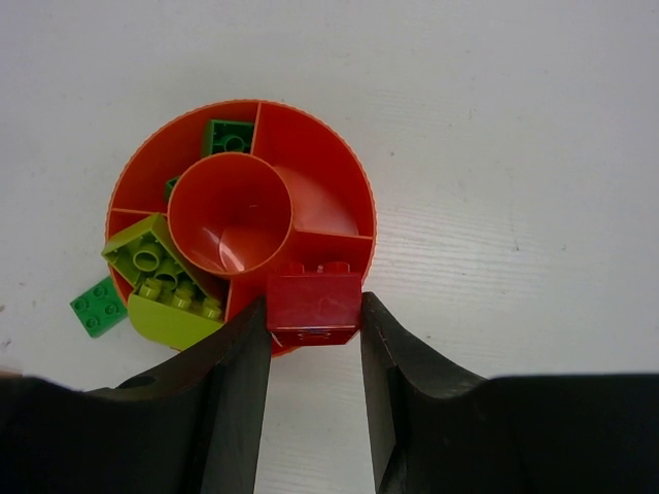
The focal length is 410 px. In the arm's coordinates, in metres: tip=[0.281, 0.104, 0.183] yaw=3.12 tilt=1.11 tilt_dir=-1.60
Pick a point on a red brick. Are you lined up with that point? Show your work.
Red brick: pixel (309, 288)
Going straight down, the gripper lands at: (317, 302)
Offset right in the image ≈ -0.002 m
Offset up in the image ≈ 0.002 m
Image right, in the arm's axes = (cos(yaw), sin(yaw)) = (cos(3.12), sin(3.12)) = (-1.000, 0.022)
Image up, in the arm's axes = (-sin(yaw), cos(yaw)) = (-0.022, -1.000)
Move = offset right * image right + offset up * image up = -0.002 * (-1.000, 0.022) + 0.002 * (-0.022, -1.000) = (0.002, -0.002) m
Goal = tip + move = (0.281, 0.104) + (0.002, -0.002) = (0.283, 0.102) m
Length of the move = sqrt(0.002^2 + (-0.002)^2) = 0.003 m
Lined up (within 0.02 m)? 0.003 < 0.02, so yes
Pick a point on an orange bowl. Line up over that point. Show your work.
Orange bowl: pixel (324, 154)
Going straight down, the gripper lands at: (317, 302)
Offset right in the image ≈ 0.003 m
Offset up in the image ≈ 0.099 m
Image right, in the arm's axes = (cos(yaw), sin(yaw)) = (cos(3.12), sin(3.12)) = (-1.000, 0.022)
Image up, in the arm's axes = (-sin(yaw), cos(yaw)) = (-0.022, -1.000)
Move = offset right * image right + offset up * image up = 0.003 * (-1.000, 0.022) + 0.099 * (-0.022, -1.000) = (-0.005, -0.099) m
Goal = tip + move = (0.281, 0.104) + (-0.005, -0.099) = (0.276, 0.005) m
Length of the move = sqrt((-0.005)^2 + (-0.099)^2) = 0.099 m
Lined up before moving (within 0.02 m)? 0.099 >= 0.02, so no
